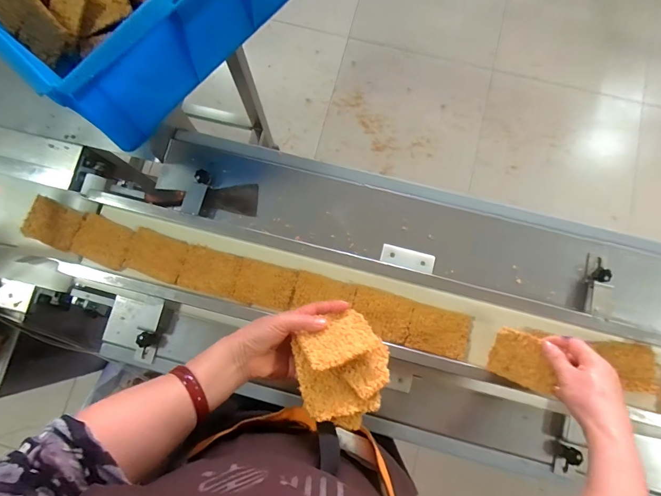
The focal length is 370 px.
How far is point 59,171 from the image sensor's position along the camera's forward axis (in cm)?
63.7

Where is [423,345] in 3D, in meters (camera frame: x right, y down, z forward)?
(0.139, 0.146, 0.555)

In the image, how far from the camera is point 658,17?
1.446 metres

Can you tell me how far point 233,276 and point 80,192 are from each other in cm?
29.9

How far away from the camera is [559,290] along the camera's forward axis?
576mm

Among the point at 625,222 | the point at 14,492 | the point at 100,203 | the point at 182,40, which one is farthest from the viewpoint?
the point at 625,222

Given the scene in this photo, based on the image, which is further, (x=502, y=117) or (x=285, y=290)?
(x=502, y=117)

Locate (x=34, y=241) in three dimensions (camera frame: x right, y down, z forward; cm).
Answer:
(-47.7, -1.1, 59.3)

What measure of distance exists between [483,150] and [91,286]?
1.326 m

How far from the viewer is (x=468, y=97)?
1436 mm

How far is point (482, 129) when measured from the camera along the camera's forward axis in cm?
141.2

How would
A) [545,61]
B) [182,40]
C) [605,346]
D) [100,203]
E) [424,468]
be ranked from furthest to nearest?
[545,61]
[424,468]
[100,203]
[605,346]
[182,40]

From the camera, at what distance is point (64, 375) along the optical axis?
78.6 cm

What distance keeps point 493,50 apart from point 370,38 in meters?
0.482

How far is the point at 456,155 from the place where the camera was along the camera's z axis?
4.594 ft

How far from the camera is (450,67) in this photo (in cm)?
145.0

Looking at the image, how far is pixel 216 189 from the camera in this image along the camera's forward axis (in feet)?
1.997

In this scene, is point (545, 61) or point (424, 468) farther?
point (545, 61)

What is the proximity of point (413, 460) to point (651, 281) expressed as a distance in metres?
0.921

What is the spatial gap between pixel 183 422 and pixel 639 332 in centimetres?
63.1

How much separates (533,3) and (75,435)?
1.822 meters

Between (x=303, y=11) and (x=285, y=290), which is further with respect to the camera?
(x=303, y=11)

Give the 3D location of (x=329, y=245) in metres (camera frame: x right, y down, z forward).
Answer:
(-0.001, -0.003, 0.591)
